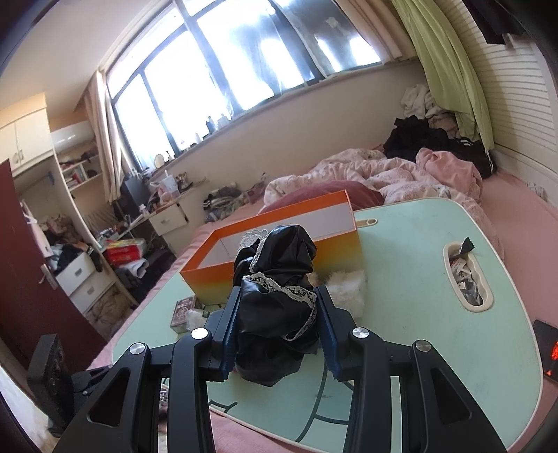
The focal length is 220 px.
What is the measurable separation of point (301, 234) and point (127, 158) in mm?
2483

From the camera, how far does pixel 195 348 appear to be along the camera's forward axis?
6.6cm

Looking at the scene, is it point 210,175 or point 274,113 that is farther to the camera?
point 210,175

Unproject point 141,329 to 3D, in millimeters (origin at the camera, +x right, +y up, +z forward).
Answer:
(-255, -170, 311)

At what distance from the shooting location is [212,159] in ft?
5.082

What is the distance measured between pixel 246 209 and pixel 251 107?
766 millimetres

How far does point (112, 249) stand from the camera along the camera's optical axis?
55.94 inches

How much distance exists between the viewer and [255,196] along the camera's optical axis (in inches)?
57.60

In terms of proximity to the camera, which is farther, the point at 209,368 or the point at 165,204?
the point at 165,204

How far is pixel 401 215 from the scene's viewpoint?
0.986ft

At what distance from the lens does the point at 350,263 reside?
21.6 centimetres

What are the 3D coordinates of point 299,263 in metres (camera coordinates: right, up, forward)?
(0.010, -0.013, 0.105)

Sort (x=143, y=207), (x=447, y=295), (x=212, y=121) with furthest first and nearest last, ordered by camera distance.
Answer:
1. (x=143, y=207)
2. (x=212, y=121)
3. (x=447, y=295)

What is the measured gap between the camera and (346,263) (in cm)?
21.7

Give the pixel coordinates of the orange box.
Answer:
(279, 223)

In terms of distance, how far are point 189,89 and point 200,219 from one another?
1121 mm

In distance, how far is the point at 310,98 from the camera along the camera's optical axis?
1.152 meters

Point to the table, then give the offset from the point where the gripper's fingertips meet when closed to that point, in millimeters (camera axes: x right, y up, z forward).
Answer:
(419, 296), offset (137, -22, 44)

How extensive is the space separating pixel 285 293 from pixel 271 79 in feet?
5.338
